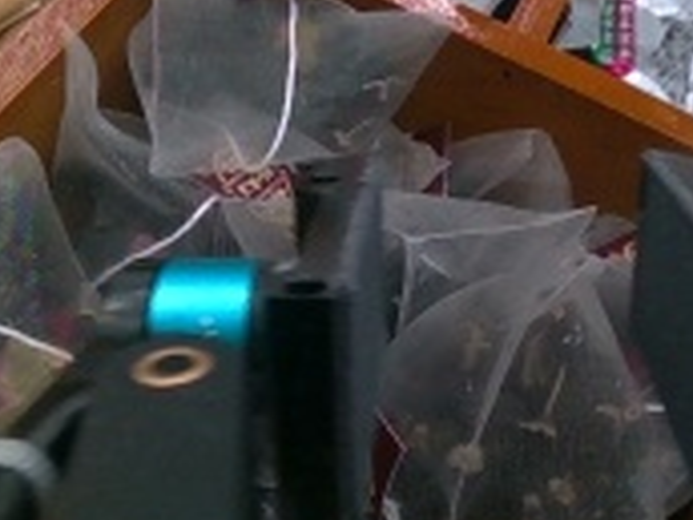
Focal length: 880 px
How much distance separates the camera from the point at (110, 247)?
0.123 meters
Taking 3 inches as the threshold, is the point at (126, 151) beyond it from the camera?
yep
